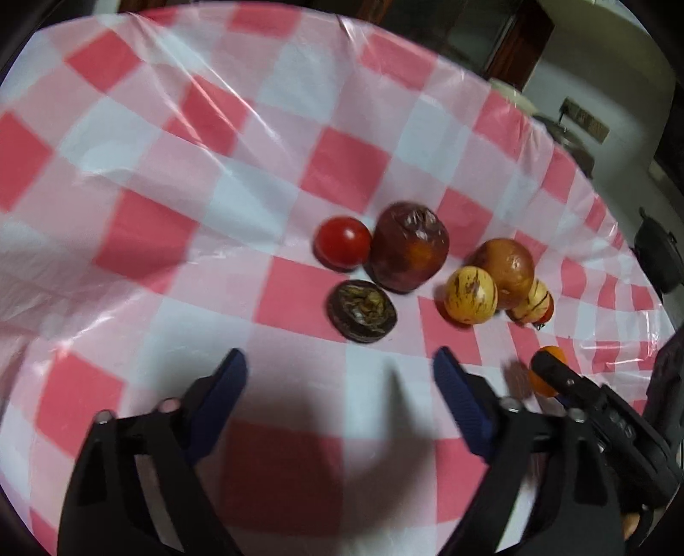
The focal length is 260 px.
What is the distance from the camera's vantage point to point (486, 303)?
0.173 metres

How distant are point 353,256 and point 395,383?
0.291 feet

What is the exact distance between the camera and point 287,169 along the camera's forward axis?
18.0cm

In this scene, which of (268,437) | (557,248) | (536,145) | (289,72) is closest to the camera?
(268,437)

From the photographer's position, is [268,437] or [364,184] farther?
[364,184]

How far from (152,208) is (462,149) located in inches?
9.21

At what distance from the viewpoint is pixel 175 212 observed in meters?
0.136

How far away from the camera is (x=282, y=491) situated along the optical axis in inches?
3.55

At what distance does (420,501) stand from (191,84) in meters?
0.309

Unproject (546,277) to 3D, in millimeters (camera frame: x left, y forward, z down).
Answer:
(-264, 261, -4)

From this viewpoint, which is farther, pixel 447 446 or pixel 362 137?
pixel 362 137

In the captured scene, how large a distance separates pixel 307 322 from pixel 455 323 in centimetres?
12.4

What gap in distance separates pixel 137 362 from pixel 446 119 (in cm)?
26.8

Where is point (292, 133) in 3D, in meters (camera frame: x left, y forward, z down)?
(0.036, 0.173, -0.110)

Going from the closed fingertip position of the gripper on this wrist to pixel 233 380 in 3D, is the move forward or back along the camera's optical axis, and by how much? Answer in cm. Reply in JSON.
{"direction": "back", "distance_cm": 4.1}

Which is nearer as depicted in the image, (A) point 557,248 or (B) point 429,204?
(B) point 429,204

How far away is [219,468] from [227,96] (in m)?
0.233

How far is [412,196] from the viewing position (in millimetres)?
205

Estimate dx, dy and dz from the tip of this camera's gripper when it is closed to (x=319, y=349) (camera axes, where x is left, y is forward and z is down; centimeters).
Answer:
(1.2, 1.7, 0.4)

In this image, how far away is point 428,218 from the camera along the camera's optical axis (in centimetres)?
16.8

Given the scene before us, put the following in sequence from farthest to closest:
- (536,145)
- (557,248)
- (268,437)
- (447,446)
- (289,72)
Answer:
(557,248) > (536,145) > (289,72) > (447,446) > (268,437)

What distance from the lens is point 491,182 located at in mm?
201

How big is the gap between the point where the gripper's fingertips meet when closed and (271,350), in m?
0.038

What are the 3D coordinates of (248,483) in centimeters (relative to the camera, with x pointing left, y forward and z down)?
(4.1, 8.7, 9.1)

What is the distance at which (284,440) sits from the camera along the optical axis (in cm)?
10.8

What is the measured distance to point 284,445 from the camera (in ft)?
0.348

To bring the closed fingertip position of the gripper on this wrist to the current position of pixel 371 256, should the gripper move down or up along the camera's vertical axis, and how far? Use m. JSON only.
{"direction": "up", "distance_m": 0.052}
